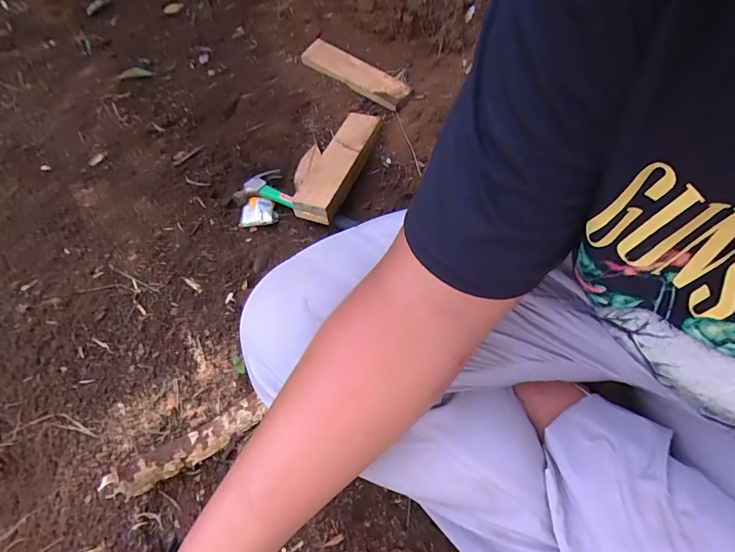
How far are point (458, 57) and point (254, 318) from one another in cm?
69.1

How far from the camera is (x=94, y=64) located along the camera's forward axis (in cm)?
93.0

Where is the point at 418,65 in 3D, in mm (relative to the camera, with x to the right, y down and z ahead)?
(103, -427, 841)

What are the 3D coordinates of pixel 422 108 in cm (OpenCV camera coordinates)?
(10.6, -32.1, 79.4)

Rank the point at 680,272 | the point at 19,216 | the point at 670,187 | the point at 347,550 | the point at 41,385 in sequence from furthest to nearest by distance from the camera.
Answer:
the point at 19,216 > the point at 41,385 > the point at 347,550 > the point at 680,272 > the point at 670,187

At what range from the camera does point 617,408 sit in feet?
1.342

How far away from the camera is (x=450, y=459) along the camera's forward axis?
0.348 metres

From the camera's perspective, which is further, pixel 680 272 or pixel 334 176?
pixel 334 176

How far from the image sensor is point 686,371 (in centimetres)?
26.4

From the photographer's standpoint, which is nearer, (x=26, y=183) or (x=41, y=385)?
(x=41, y=385)

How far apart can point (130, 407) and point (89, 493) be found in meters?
0.099

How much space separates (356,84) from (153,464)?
73.1 centimetres

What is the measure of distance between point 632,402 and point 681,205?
29.1cm

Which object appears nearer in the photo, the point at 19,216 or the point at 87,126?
the point at 19,216

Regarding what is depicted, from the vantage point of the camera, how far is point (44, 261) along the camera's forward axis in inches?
25.24

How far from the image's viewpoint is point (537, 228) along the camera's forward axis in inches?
9.55

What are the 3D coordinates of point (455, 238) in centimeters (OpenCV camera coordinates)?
(5.5, -2.3, 25.9)

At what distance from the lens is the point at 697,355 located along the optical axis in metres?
0.248

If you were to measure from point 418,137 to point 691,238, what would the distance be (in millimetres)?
595

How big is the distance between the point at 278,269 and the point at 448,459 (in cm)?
23.2

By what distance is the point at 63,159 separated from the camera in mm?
772

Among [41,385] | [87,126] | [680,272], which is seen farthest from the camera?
[87,126]

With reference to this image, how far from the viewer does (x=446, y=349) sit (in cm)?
29.2
